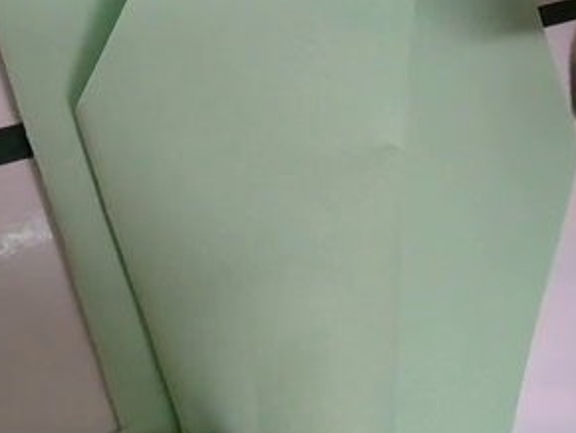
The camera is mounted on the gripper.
The spot at pixel (384,320) appears at a camera distance of 0.117 m.
The spot at pixel (225,225) appears at a camera distance of 0.100 m.
The spot at pixel (243,120) appears at a camera distance of 0.102 m.
The spot at pixel (243,261) appears at a camera distance of 0.101 m.
The spot at pixel (259,26) appears at a camera distance of 0.104 m.
The spot at pixel (265,348) appears at a camera distance of 0.103 m.
